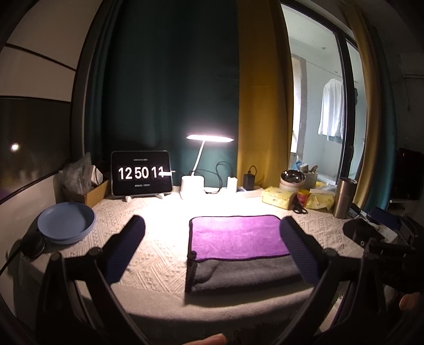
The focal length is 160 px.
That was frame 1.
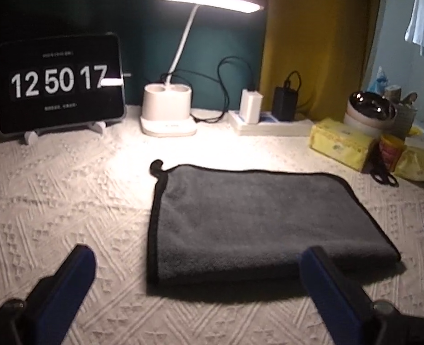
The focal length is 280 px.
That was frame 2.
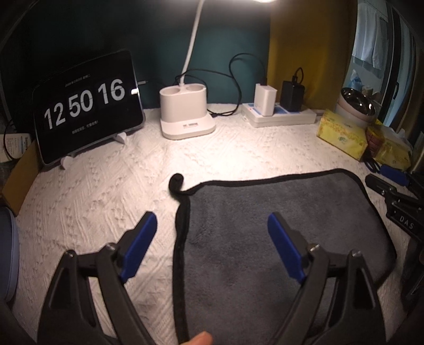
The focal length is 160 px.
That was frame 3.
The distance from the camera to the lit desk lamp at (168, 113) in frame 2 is 52.0 centimetres.
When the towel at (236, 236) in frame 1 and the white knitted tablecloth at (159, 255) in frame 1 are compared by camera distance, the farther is the towel.
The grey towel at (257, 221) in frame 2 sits 32.0 centimetres from the camera.
